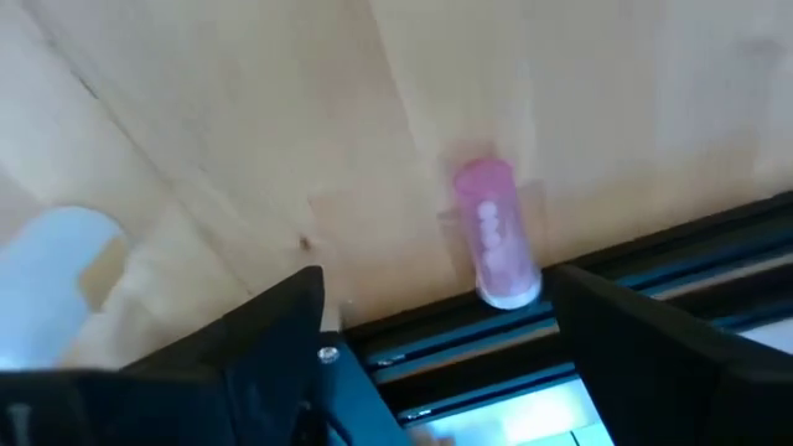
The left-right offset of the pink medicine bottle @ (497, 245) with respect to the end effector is 3.4 cm to the right.
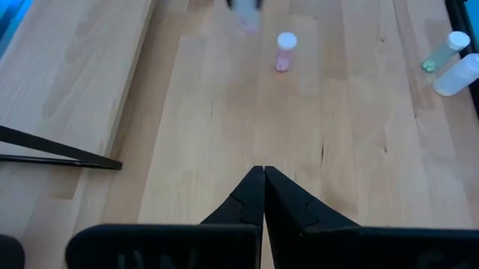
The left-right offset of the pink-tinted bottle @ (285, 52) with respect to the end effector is 5.2 cm to the right.
